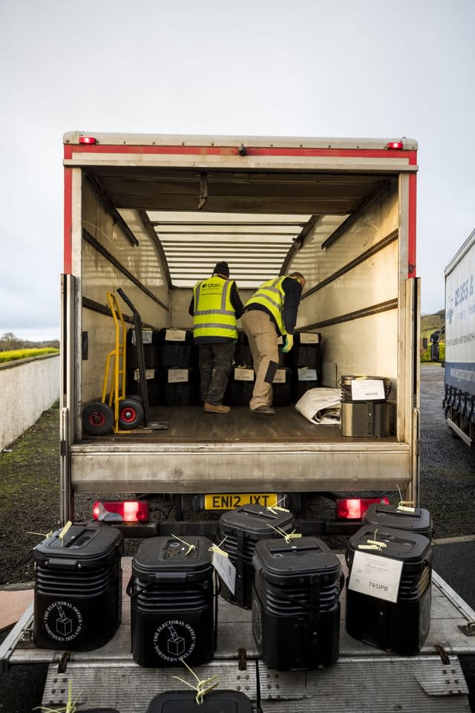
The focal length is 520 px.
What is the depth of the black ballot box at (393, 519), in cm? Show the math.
Edge pixels: (365, 512), (432, 527)
True span: about 36.4 cm
Span in pixels = sqrt((432 - 365)^2 + (527 - 512)^2) = 69 px
Depth = focal length * true span / span in pixels = 520 * 36.4 / 69 = 274.3 cm
